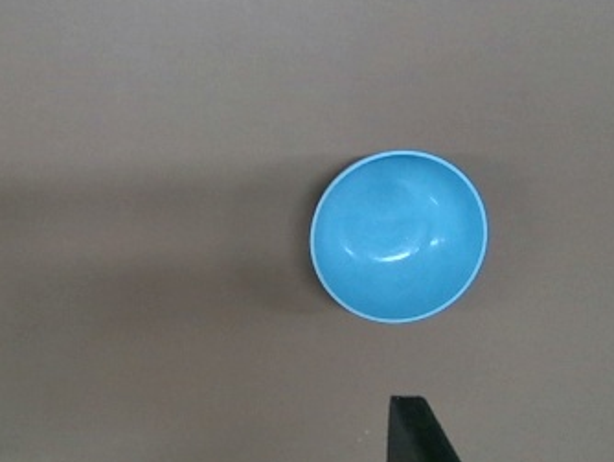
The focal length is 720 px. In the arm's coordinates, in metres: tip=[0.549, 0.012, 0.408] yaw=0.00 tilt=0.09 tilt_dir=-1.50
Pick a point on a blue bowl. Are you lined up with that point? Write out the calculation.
Blue bowl: at (397, 227)
Where the gripper would land: (210, 126)
Offset right in the picture: about 0.152 m
Offset up in the picture: about -0.084 m
Picture right, in the arm's axes = (cos(yaw), sin(yaw)) = (cos(0.00), sin(0.00)) = (1.000, 0.000)
Picture up, in the arm's axes = (-sin(yaw), cos(yaw)) = (0.000, 1.000)
Move = offset right * picture right + offset up * picture up = 0.152 * (1.000, 0.000) + (-0.084) * (0.000, 1.000) = (0.152, -0.084) m
New position = tip + move = (0.549, 0.012) + (0.152, -0.084) = (0.701, -0.072) m
Length of the move = sqrt(0.152^2 + (-0.084)^2) = 0.174 m
Lined up (within 0.02 m)? 0.174 >= 0.02, so no
